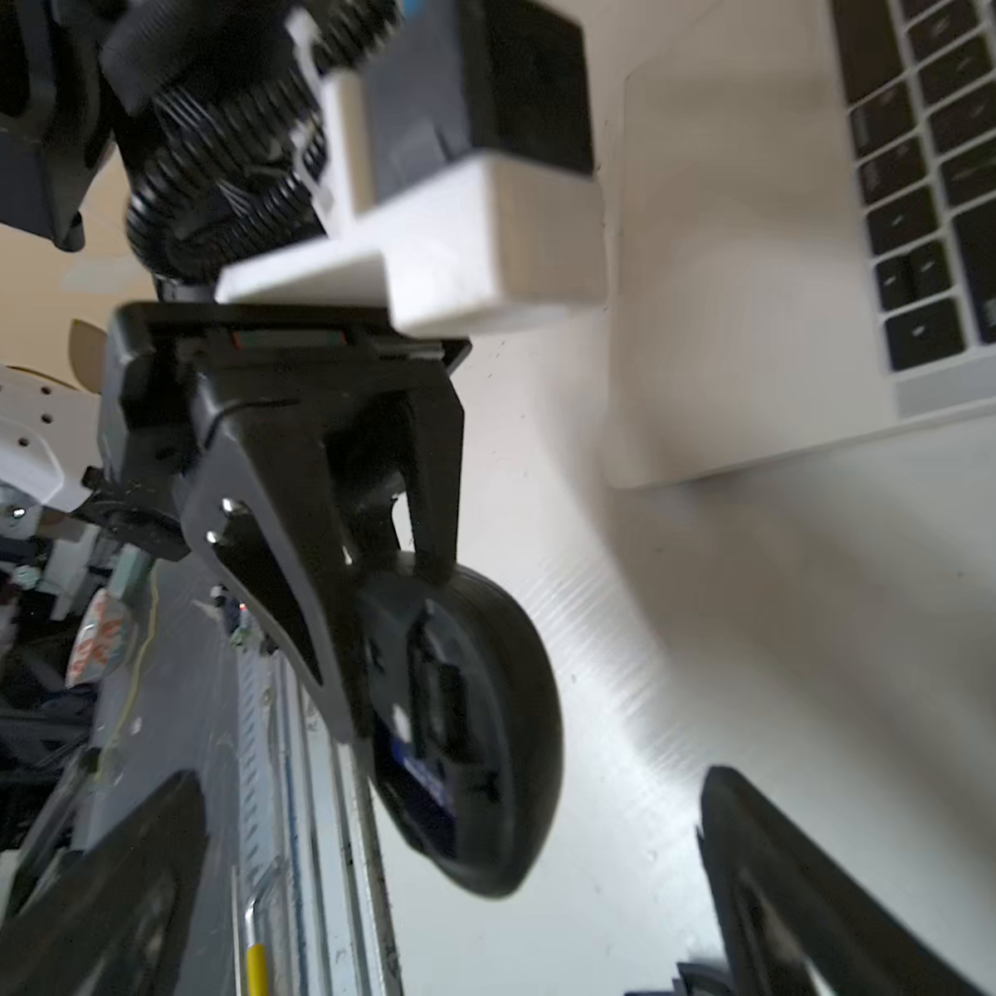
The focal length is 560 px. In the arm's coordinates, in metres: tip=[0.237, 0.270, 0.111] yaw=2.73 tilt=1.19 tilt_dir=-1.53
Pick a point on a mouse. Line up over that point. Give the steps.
Mouse: at (455, 734)
Going straight down, the gripper lands at: (478, 813)
Error right in the image ≈ -0.001 m
Error up in the image ≈ 0.012 m
Image right, in the arm's axes = (cos(yaw), sin(yaw)) = (cos(2.73), sin(2.73)) = (-0.916, 0.400)
Image up, in the arm's axes = (-sin(yaw), cos(yaw)) = (-0.400, -0.916)
Move = error right * image right + error up * image up = -0.001 * (-0.916, 0.400) + 0.012 * (-0.400, -0.916) = (-0.004, -0.011) m
New position = tip + move = (0.237, 0.270) + (-0.004, -0.011) = (0.233, 0.259) m
Length of the move = sqrt((-0.004)^2 + (-0.011)^2) = 0.012 m
Already lined up (within 0.02 m)? 0.012 < 0.02, so yes
